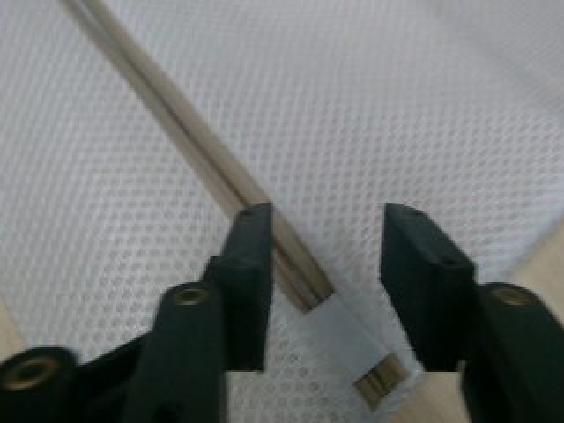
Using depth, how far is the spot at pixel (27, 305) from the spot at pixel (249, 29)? About 13.4 cm, straight-line.
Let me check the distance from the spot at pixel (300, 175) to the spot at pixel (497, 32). The distance is about 11.4 cm.
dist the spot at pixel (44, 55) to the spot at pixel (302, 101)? Around 10.7 cm, point to point.
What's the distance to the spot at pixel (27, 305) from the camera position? 12.9 cm from the camera.
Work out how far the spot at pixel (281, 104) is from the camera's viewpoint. Maybe 14.8 cm.
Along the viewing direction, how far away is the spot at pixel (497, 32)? Roughly 16.3 cm.
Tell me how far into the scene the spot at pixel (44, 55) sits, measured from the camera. Roughly 15.8 cm from the viewpoint.
